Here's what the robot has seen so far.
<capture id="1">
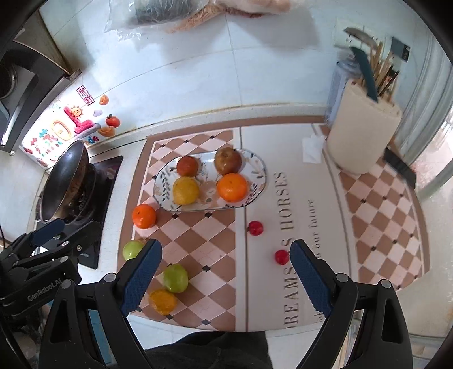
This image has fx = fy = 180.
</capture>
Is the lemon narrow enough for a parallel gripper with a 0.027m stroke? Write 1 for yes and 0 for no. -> 0
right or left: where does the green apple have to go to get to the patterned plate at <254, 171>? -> right
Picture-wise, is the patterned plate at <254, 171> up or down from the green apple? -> up
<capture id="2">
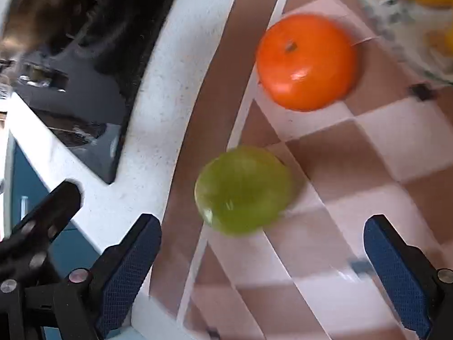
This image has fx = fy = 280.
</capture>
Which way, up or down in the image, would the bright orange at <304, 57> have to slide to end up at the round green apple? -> down
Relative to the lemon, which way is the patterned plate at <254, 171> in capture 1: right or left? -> right
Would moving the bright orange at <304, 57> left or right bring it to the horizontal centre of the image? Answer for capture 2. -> left
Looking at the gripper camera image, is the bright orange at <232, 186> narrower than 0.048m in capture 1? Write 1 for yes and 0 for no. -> 0
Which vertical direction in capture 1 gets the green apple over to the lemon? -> up
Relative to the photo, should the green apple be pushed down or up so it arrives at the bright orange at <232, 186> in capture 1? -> up
